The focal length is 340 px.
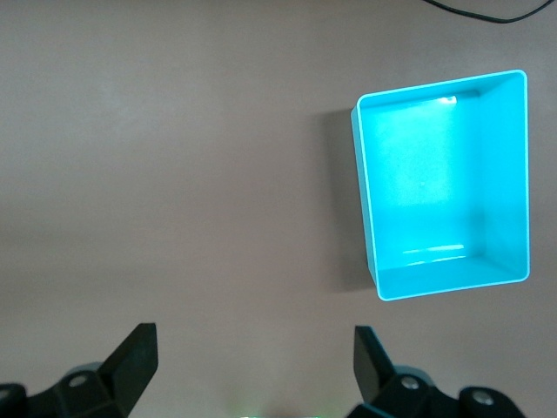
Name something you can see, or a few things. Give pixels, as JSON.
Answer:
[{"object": "bin", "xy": [365, 218]}]

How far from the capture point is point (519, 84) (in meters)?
0.471

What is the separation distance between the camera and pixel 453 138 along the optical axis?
579 mm

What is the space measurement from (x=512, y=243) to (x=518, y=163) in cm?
13.0

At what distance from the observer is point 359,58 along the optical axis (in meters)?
0.561

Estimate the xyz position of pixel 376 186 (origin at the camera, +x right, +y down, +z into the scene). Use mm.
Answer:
(170, -42, 598)

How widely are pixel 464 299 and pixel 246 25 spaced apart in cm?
63.1

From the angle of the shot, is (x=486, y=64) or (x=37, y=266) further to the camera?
(x=37, y=266)

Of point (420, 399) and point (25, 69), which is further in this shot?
point (25, 69)

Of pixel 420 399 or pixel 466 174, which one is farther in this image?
pixel 466 174

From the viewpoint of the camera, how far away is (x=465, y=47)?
55.5cm

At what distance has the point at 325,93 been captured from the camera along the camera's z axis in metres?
0.572

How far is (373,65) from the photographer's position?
563mm

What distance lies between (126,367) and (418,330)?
648 millimetres

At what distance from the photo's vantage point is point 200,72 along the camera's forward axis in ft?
1.865

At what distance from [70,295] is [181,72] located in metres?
0.474

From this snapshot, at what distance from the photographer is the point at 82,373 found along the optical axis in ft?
0.361

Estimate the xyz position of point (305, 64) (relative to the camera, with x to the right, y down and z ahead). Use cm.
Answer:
(4.1, -24.4, 56.4)
